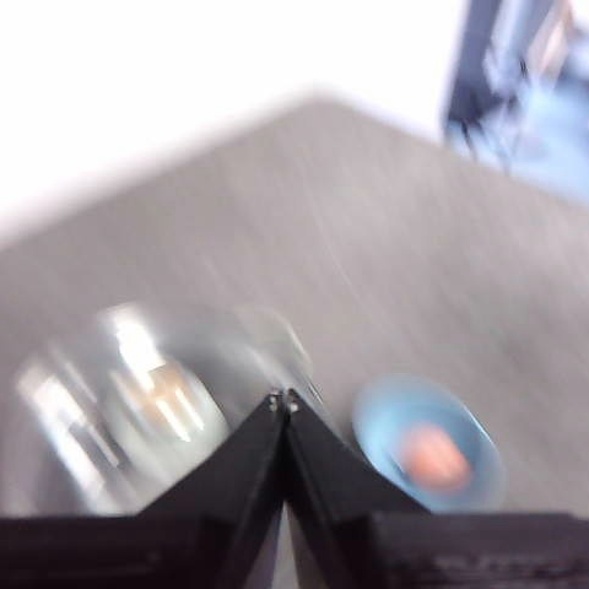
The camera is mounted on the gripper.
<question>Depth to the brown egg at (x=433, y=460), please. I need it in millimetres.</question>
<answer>Approximately 517 millimetres.</answer>
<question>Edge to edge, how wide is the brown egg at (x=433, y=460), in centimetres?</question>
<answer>Approximately 5.2 centimetres.</answer>
